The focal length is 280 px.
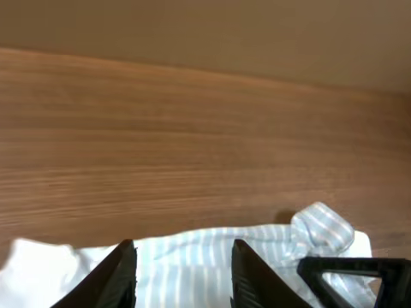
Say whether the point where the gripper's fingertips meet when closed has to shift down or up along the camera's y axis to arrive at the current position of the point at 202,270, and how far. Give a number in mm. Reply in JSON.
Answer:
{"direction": "down", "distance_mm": 56}

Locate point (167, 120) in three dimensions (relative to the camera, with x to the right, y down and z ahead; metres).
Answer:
(-0.039, -0.034, 0.280)

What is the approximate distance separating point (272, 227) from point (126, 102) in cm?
18.3

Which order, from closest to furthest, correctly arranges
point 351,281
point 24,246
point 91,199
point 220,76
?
point 24,246, point 91,199, point 351,281, point 220,76

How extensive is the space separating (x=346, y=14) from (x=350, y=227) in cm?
23.6

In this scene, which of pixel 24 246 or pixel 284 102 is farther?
pixel 284 102

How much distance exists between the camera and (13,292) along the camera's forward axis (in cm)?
16.1

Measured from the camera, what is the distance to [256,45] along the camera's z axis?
33.0 cm

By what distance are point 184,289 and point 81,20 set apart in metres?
0.250

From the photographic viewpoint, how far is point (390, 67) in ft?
1.409

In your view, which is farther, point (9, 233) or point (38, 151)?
point (38, 151)

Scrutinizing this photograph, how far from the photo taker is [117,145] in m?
0.243

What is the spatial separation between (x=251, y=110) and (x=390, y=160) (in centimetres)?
21.1

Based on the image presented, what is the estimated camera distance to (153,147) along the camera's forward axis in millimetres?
256

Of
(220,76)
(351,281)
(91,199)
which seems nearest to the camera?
(91,199)

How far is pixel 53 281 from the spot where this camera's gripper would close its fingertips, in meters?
0.129

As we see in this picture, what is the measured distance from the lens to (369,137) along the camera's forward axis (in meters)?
0.399

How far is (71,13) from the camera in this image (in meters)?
0.243

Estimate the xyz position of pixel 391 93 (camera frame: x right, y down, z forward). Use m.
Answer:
(0.319, -0.104, 0.497)

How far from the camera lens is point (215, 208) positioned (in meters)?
0.247

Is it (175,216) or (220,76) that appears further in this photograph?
(220,76)

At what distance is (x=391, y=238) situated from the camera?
1.014ft

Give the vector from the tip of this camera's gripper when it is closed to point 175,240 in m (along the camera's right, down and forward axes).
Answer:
(-0.016, 0.033, 0.122)

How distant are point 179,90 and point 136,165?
0.366 feet

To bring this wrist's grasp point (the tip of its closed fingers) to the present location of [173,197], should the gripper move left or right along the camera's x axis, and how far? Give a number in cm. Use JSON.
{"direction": "left", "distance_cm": 2.0}

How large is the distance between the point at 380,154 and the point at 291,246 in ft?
0.741

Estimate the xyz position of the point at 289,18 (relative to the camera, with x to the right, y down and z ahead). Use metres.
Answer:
(0.091, -0.148, 0.308)
